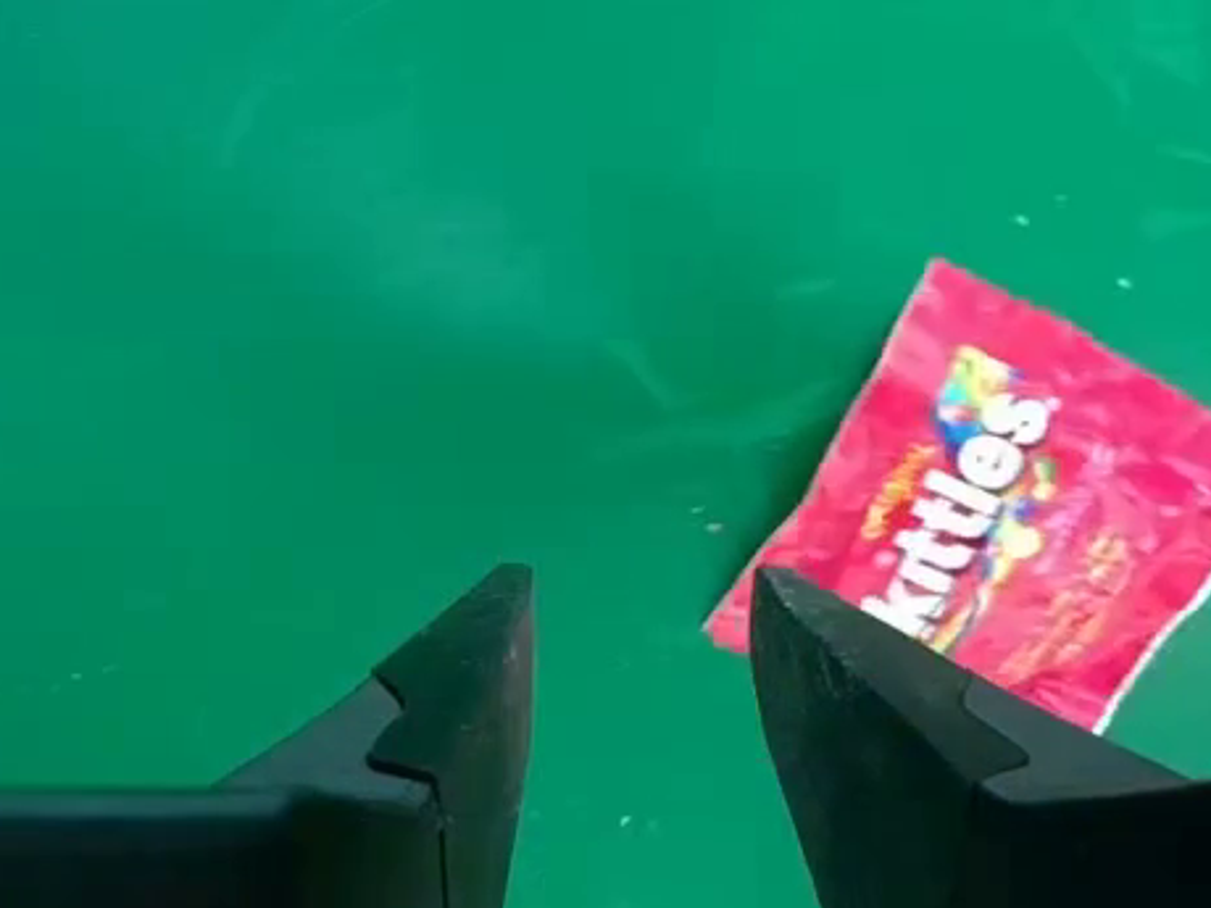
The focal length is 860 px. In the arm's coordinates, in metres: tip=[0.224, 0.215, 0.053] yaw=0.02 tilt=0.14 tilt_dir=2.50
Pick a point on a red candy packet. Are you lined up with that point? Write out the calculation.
Red candy packet: at (1041, 501)
Where the gripper would land: (671, 484)
Gap right in the image ~ 0.067 m
Gap up in the image ~ 0.000 m
Image right, in the arm's axes = (cos(yaw), sin(yaw)) = (cos(0.02), sin(0.02)) = (1.000, 0.020)
Image up, in the arm's axes = (-sin(yaw), cos(yaw)) = (-0.020, 1.000)
Move = gap right * image right + gap up * image up = 0.067 * (1.000, 0.020) + 0.000 * (-0.020, 1.000) = (0.067, 0.001) m
New position = tip + move = (0.224, 0.215) + (0.067, 0.001) = (0.291, 0.216) m
Length of the move = sqrt(0.067**2 + 0.001**2) = 0.067 m
Lined up (within 0.02 m)? 0.067 >= 0.02, so no
